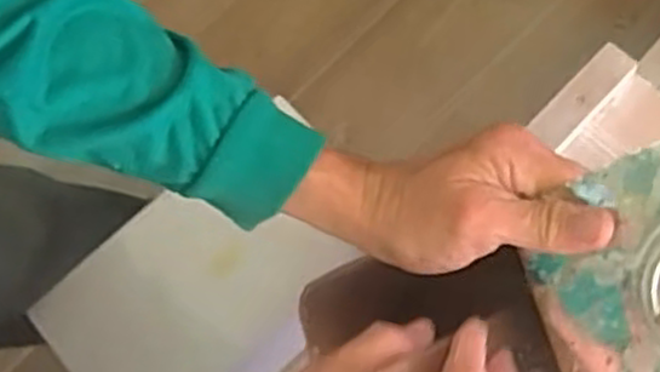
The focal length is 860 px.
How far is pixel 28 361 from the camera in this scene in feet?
4.388

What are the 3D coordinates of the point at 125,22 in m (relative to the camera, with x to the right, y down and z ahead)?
(-0.089, -0.073, 0.402)

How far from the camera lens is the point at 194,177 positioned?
40.8cm

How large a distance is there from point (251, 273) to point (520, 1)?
64.7 centimetres

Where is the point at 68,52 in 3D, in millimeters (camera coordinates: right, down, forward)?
(-107, -57, 385)

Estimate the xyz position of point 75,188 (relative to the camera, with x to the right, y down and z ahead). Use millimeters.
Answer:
(-286, 0, 1072)

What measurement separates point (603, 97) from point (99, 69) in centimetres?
44.7

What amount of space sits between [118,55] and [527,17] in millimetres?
1019

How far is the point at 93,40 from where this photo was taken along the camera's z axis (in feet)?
1.276

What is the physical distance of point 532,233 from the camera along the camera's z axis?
1.201ft

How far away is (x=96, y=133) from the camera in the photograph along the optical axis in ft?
1.297

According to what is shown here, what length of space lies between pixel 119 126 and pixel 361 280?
0.577ft

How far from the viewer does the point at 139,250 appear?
0.984 meters

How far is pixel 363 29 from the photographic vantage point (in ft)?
4.433

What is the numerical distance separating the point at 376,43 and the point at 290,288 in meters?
0.519

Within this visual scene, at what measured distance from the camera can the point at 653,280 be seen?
344 millimetres

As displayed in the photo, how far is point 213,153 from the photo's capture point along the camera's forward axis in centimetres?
39.8
